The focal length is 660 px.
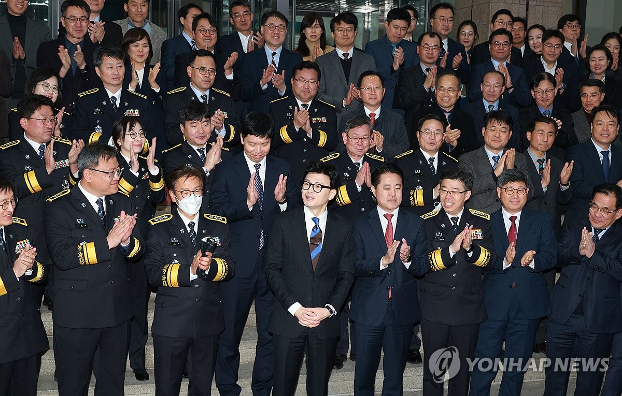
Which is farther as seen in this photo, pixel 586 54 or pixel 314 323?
pixel 586 54

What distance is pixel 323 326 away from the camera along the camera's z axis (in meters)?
4.32

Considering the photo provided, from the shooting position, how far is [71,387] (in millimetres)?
4121

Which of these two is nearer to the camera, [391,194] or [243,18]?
[391,194]

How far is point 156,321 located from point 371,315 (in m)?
1.46

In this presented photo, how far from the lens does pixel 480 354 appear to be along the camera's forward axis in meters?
4.95

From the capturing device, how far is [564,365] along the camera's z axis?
505cm

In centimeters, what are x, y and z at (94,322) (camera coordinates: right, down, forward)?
(-133, 76, 407)

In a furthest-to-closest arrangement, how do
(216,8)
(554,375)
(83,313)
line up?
(216,8)
(554,375)
(83,313)

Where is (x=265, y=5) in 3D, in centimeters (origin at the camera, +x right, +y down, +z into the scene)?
(-75, -314, 1081)

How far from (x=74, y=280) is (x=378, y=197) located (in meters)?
2.09

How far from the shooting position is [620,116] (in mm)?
6273

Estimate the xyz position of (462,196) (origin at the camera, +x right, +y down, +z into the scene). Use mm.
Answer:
(1081, -7, 4738)

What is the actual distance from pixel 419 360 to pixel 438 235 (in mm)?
1313

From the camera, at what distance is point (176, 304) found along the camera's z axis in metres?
4.20

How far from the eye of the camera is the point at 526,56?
7746mm

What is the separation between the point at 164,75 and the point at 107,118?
4.05ft

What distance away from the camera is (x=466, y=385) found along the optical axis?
4746 millimetres

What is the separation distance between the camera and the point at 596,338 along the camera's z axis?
5016 mm

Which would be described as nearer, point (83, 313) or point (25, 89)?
point (83, 313)

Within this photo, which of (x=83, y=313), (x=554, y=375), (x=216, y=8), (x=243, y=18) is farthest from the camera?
(x=216, y=8)

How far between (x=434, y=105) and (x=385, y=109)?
0.51m

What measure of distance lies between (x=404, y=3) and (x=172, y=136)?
7294 mm
